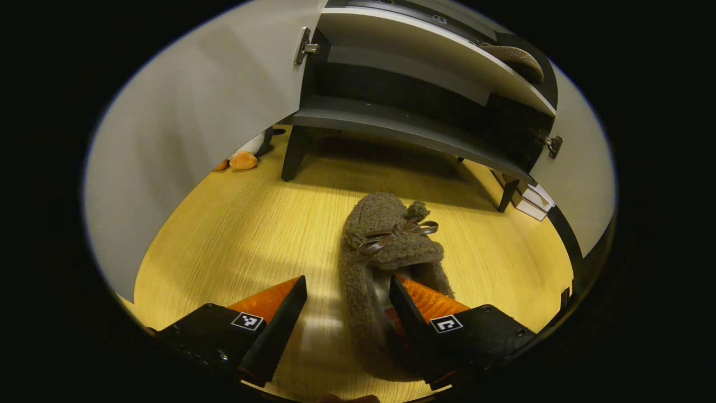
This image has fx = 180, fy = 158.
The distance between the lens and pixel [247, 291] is 14.6 cm.
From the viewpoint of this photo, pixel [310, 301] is 15.9 cm away.
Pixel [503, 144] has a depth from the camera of 30.7 cm.
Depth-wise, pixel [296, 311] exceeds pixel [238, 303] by 2.9 cm.
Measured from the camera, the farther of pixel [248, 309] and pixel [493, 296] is pixel [493, 296].
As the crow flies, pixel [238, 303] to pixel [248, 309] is 1.0 cm.
